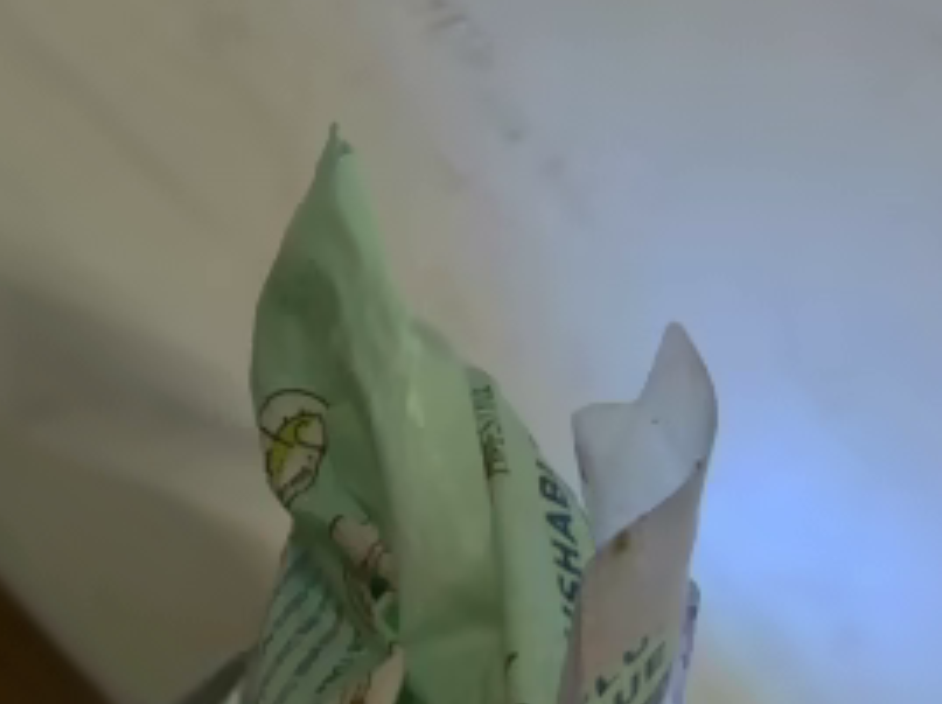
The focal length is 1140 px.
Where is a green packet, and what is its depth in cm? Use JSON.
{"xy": [471, 653], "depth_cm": 8.6}
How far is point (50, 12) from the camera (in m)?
0.201
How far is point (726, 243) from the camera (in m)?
0.186
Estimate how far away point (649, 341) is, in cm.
19.5
